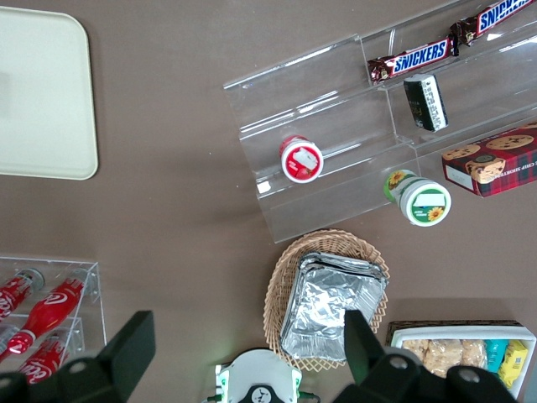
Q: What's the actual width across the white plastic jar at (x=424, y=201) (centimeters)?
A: 4.9 centimeters
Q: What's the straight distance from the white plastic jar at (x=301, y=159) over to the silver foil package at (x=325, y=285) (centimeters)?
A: 25.5 centimeters
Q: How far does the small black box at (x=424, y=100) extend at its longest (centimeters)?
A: 7.7 centimeters
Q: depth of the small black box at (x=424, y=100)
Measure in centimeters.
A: 42.3 centimeters
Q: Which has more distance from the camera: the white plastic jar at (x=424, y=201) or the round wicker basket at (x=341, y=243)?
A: The round wicker basket
